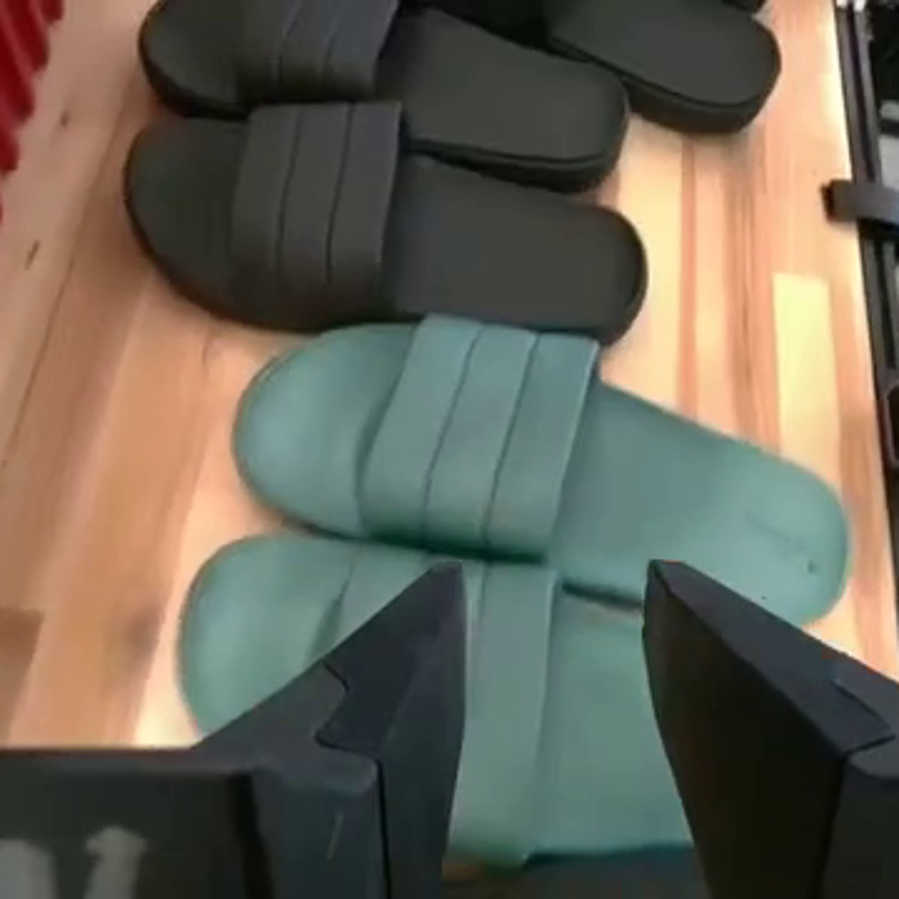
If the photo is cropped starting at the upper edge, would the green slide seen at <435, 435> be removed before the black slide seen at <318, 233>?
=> no
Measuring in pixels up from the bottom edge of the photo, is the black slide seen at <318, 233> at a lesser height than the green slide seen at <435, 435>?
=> no
